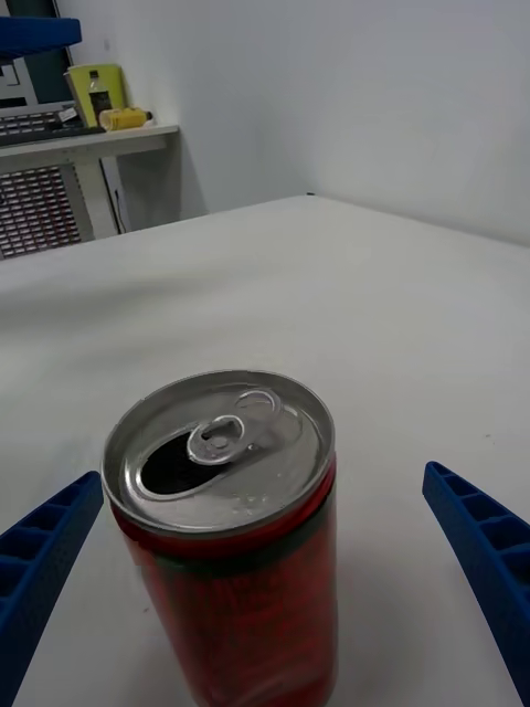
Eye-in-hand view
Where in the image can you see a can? [226, 519]
